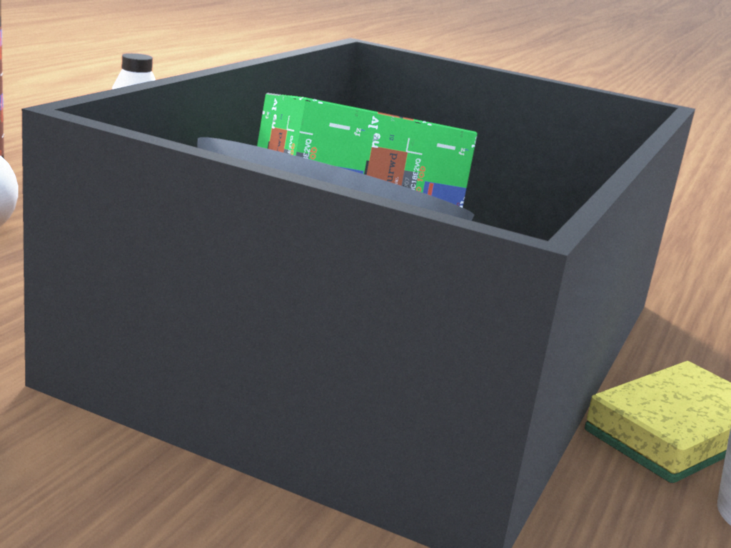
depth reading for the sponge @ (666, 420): 0.589 m
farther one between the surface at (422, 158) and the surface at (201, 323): the surface at (422, 158)
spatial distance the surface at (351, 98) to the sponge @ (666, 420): 0.417 m
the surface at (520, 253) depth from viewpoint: 0.422 m
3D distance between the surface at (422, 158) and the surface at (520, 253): 0.195 m
